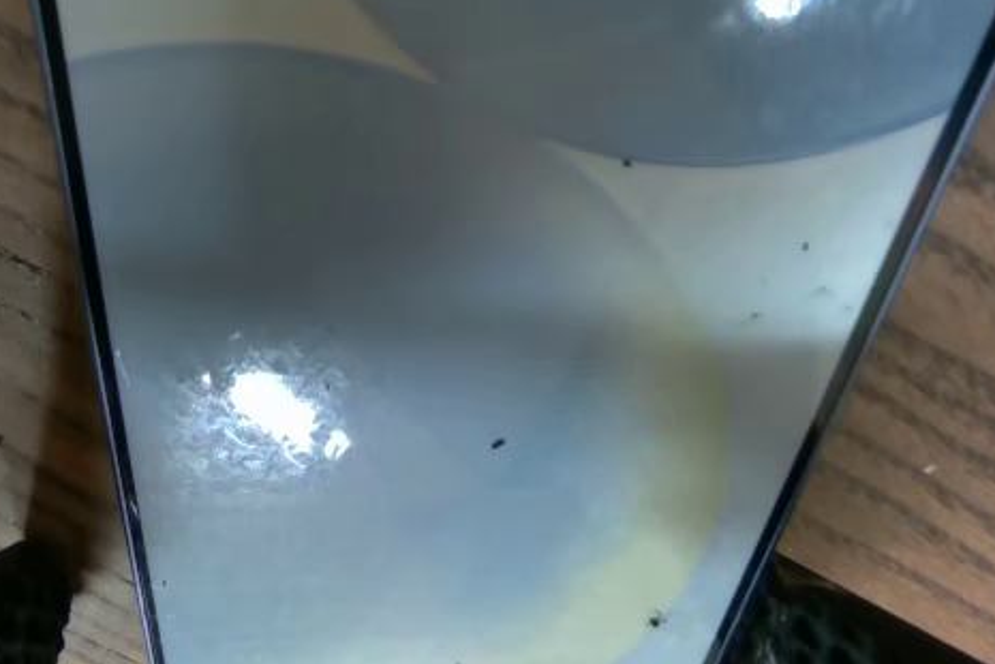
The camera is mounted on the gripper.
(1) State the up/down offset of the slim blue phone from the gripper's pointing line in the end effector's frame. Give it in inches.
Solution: up 2.1 inches
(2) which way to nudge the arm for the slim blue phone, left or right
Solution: right
